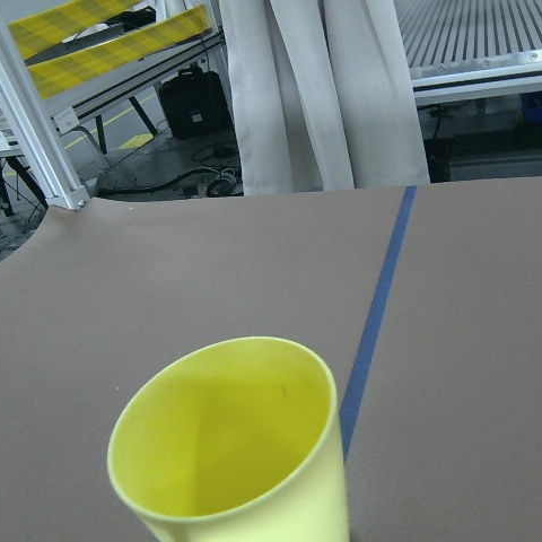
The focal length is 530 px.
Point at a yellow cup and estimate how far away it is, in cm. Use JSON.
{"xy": [224, 451], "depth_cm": 21.2}
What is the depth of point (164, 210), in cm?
56.6
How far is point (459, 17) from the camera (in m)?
1.291
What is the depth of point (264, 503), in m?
0.141
